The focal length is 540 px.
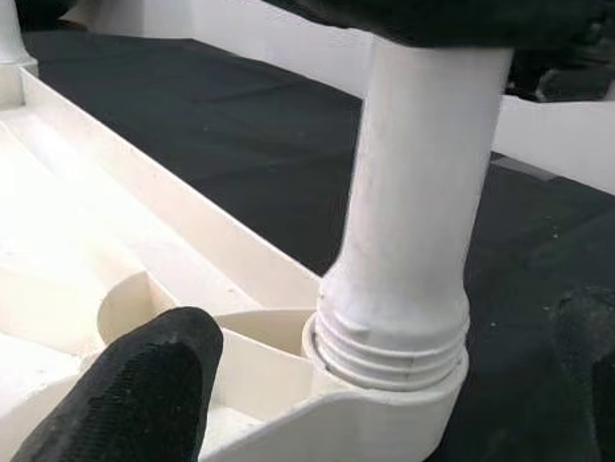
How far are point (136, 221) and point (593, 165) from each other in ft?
1.474

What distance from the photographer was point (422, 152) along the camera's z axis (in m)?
0.159

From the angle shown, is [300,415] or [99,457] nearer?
[99,457]

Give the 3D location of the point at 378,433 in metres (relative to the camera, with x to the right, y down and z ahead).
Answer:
(0.027, 0.077, 0.199)

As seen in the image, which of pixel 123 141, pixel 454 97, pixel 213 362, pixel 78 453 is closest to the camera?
pixel 78 453

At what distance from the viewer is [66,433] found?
0.214 feet

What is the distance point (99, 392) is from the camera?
7.1 cm

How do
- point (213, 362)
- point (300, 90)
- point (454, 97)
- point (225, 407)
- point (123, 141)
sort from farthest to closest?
1. point (300, 90)
2. point (123, 141)
3. point (225, 407)
4. point (454, 97)
5. point (213, 362)

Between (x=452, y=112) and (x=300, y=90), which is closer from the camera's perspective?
(x=452, y=112)

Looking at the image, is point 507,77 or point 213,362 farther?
point 507,77

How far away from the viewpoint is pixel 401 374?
0.625 feet

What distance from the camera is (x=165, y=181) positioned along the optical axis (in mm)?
352

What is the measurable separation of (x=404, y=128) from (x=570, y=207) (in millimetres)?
408

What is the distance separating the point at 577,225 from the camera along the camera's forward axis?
0.459 m

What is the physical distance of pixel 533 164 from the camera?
59.1 cm

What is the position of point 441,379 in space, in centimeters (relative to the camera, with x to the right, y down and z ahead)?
(5.1, 5.7, 19.8)

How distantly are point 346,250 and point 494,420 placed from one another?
0.396 ft

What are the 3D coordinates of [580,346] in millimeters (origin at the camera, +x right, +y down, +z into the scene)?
(45, 19, 83)

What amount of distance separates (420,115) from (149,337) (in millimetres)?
103

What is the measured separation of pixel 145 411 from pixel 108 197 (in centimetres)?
34.4

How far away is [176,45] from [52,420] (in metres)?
1.000

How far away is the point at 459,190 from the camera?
166mm

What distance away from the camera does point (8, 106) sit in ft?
1.722
